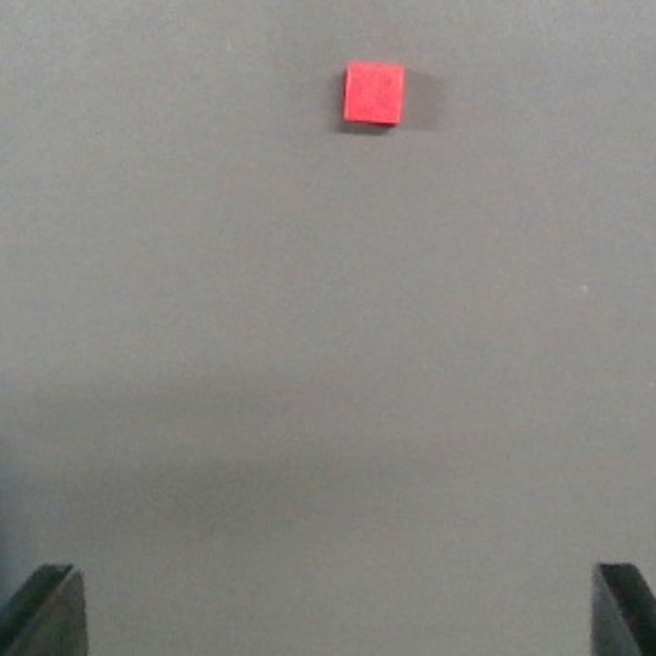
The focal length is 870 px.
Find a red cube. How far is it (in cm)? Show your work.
Pixel: (375, 85)
Endpoints: (372, 123), (376, 63)
Apparent span = √((376 - 372)² + (123 - 63)²) = 60 px
Actual span ≈ 3.8 cm
Distance = focal length × actual span / apparent span = 870 × 3.8 / 60 = 55.1 cm
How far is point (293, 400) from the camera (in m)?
0.623
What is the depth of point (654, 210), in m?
0.588
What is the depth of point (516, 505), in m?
0.634
